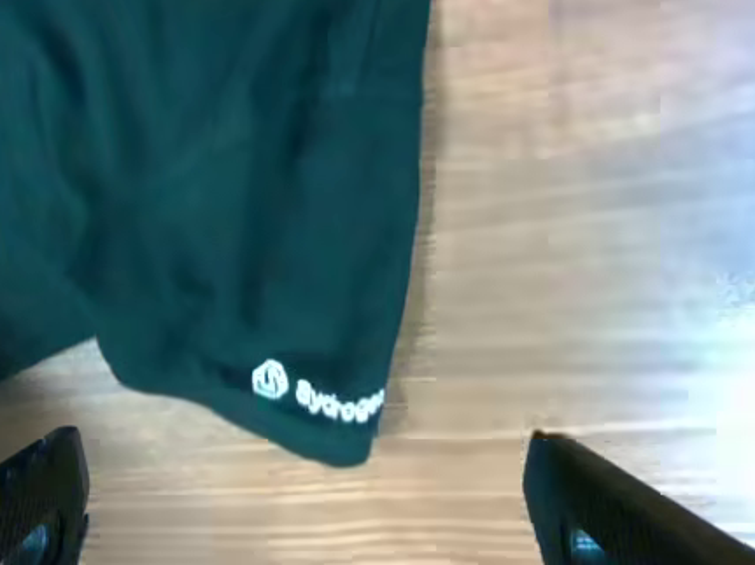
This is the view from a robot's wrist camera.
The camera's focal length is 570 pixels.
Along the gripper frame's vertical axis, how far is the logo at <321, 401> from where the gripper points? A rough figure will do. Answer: 11cm down.
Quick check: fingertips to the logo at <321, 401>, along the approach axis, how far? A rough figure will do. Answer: 15cm.
